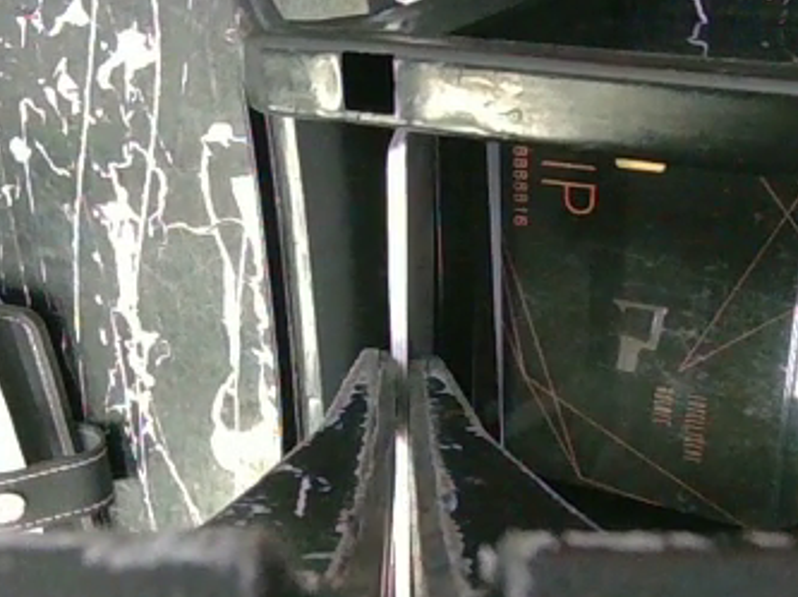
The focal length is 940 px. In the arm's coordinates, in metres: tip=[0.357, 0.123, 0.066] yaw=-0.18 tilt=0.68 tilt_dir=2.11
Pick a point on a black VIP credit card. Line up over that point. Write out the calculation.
Black VIP credit card: at (660, 286)
Going straight down, the gripper lands at: (509, 281)
Error right in the image ≈ 0.029 m
Error up in the image ≈ 0.004 m
Image right, in the arm's axes = (cos(yaw), sin(yaw)) = (cos(-0.18), sin(-0.18)) = (0.984, -0.179)
Image up, in the arm's axes = (-sin(yaw), cos(yaw)) = (0.179, 0.984)
Move = error right · image right + error up · image up = 0.029 · (0.984, -0.179) + 0.004 · (0.179, 0.984) = (0.029, -0.001) m
Target = tip + move = (0.357, 0.123) + (0.029, -0.001) = (0.386, 0.122) m
Distance to move = √(0.029² + (-0.001)²) = 0.029 m
Lined up before moving (within 0.02 m)? 0.029 ≥ 0.02, so no
